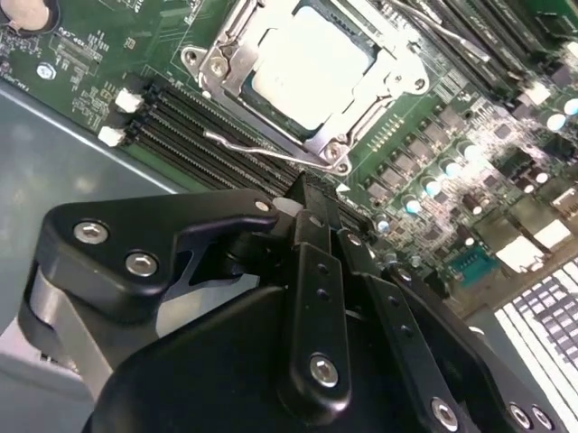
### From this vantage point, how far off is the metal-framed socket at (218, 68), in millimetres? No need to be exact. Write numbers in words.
One hundred sixty-five millimetres.

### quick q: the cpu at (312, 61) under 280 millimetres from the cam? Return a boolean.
True

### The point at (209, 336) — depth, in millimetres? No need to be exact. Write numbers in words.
Sixty-nine millimetres.

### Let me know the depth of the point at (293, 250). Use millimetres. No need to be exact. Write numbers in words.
One hundred four millimetres.

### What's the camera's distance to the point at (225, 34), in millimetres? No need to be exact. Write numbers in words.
One hundred fifty-seven millimetres.

